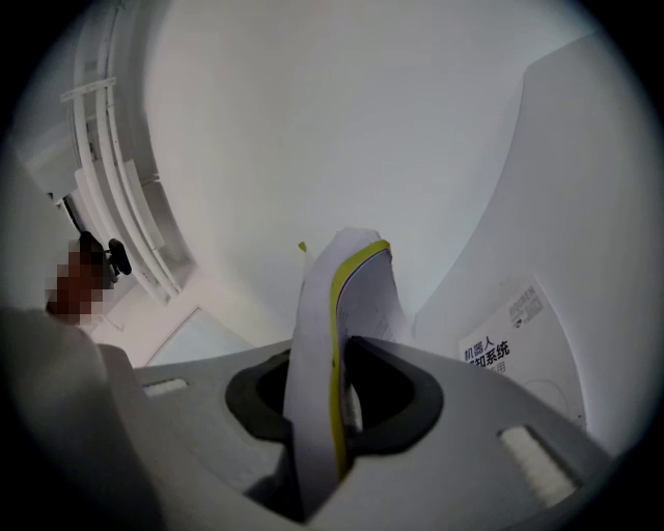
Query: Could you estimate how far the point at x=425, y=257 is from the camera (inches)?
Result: Roughly 15.5 in from the viewpoint.
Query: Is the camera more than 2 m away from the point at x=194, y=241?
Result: no
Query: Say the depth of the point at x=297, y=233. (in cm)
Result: About 53.1 cm from the camera.
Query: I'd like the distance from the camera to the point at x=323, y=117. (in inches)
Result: Around 10.7 in.
